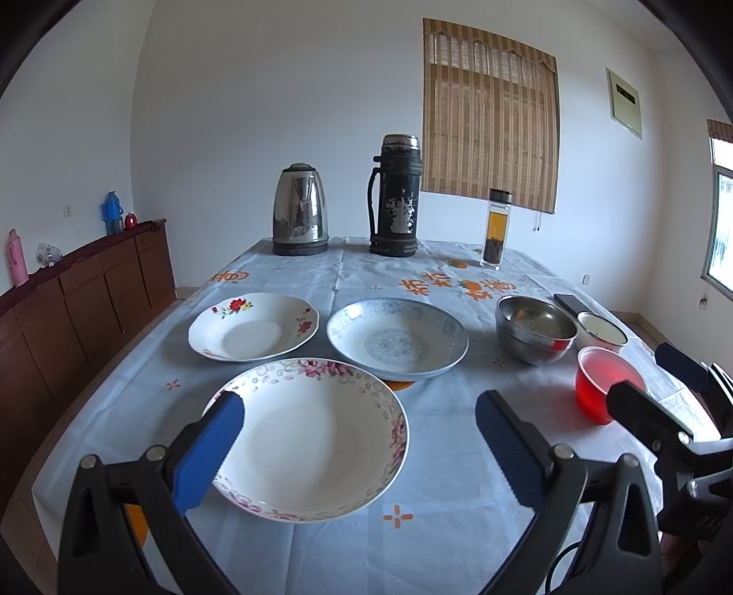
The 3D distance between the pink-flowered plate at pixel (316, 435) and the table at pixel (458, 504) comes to 136 mm.
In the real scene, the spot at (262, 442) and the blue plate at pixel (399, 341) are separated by 219 mm, point to point.
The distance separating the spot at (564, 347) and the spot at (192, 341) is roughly 472 mm.
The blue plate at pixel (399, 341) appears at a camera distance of 370 mm.
